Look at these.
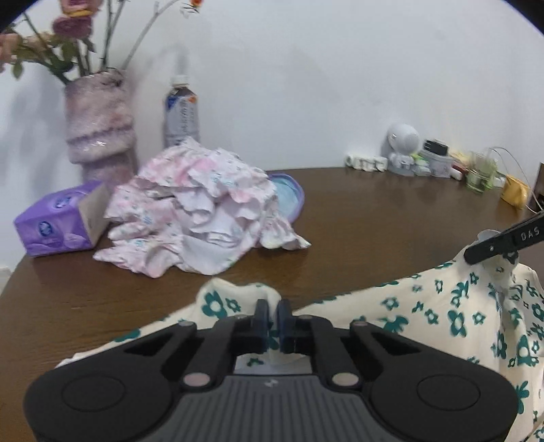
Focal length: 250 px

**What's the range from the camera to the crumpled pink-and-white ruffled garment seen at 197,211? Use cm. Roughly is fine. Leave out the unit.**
28

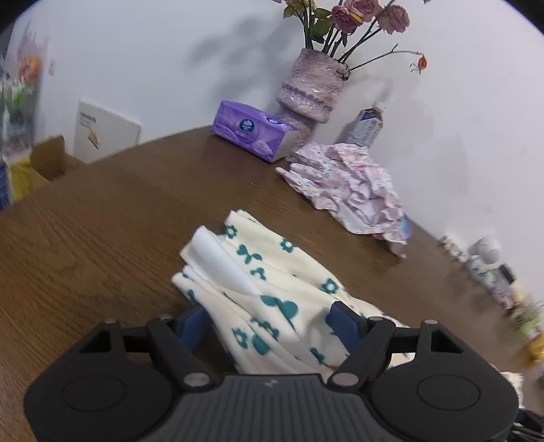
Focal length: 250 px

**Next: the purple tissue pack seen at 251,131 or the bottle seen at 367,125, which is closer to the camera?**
purple tissue pack

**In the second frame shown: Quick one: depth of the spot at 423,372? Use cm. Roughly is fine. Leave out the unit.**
5

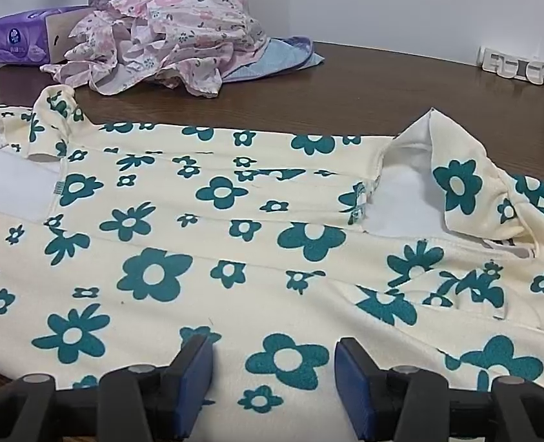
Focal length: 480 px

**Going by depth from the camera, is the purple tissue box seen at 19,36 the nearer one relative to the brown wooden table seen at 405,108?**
No

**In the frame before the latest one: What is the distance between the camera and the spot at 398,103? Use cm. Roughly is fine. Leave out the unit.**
51

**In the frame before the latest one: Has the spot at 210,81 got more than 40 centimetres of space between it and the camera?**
Yes

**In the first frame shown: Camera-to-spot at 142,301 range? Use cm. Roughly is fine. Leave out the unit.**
21

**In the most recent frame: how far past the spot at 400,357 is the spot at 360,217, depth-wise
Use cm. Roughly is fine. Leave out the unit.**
9

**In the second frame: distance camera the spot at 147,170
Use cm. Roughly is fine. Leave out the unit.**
26

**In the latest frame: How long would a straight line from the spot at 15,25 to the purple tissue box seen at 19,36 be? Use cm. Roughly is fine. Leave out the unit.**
2

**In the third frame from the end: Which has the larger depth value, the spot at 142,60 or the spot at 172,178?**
spot at 142,60

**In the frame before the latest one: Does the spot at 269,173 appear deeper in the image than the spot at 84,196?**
Yes

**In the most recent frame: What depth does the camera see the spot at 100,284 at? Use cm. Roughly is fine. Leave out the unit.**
20

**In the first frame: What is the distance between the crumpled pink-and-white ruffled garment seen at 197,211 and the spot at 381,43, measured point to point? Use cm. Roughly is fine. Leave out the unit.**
60

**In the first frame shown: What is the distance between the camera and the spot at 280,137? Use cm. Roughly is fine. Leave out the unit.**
52

